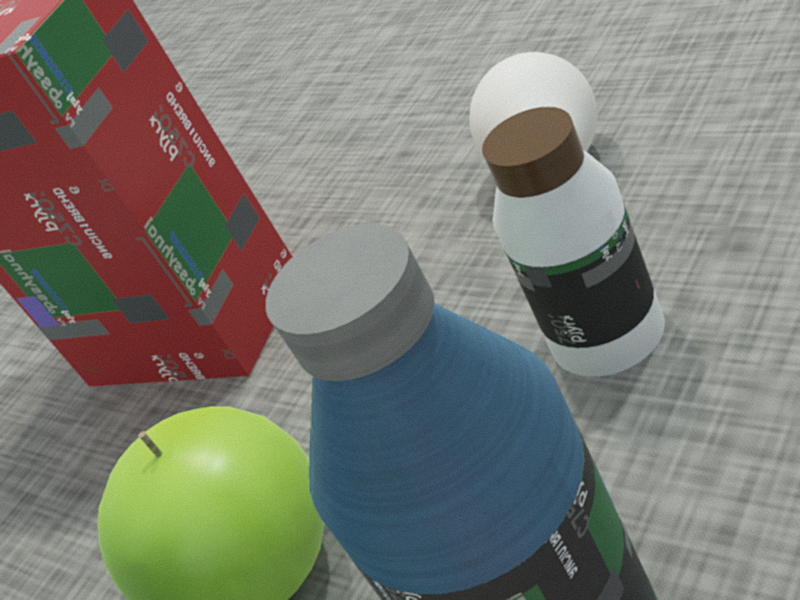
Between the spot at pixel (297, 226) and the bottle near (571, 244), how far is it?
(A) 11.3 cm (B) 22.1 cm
B
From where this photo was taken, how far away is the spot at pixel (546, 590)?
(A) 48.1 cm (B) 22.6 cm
B
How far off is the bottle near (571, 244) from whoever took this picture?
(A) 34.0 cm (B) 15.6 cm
A
